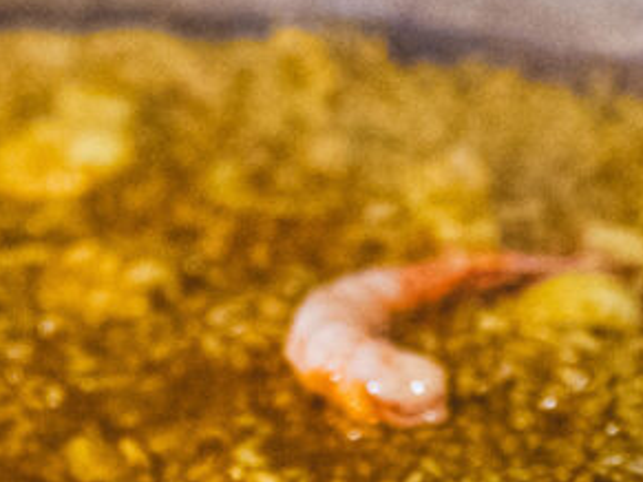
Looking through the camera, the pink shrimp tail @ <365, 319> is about 515 millimetres away.
